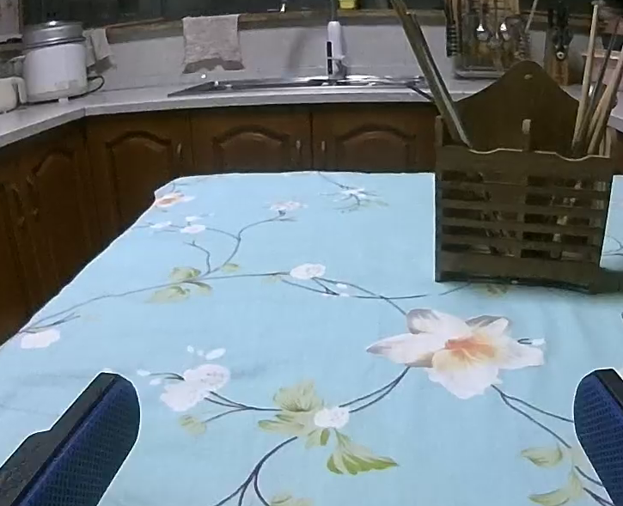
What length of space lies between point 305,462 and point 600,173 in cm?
30.2

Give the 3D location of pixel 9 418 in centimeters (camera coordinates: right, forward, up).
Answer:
(-18.8, 27.9, -10.4)

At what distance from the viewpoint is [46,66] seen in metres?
1.658

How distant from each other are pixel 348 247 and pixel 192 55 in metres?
1.661

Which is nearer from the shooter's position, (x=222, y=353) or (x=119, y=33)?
(x=222, y=353)

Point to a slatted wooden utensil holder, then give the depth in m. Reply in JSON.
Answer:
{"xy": [522, 214], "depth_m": 0.400}

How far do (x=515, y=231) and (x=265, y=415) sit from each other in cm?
24.8

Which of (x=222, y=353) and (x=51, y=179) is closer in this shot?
(x=222, y=353)

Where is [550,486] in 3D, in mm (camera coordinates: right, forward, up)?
(114, 223, -117)

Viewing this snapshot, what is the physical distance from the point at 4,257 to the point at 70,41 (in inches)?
37.66

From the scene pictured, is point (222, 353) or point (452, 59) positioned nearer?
point (222, 353)

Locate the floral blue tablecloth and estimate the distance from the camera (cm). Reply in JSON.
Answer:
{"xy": [292, 347], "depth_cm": 35.7}

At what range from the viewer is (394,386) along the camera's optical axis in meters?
0.313

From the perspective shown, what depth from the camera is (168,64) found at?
1.954 metres

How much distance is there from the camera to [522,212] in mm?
400

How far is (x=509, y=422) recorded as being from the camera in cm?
27.2

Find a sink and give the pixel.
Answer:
[284,82]

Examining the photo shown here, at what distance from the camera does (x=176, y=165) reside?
1.531m

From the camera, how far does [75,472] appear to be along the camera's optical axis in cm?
8.1

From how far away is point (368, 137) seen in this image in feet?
4.719
